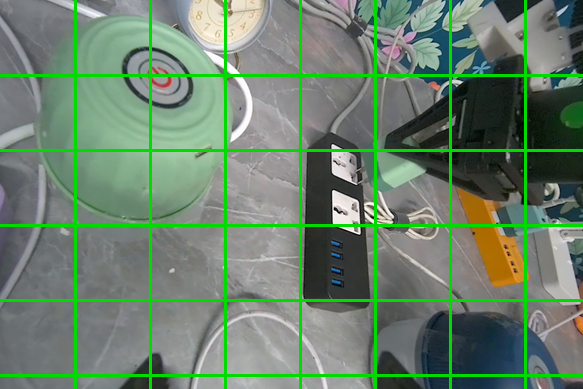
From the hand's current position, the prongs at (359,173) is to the right.
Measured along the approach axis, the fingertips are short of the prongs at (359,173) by 0.227 meters.
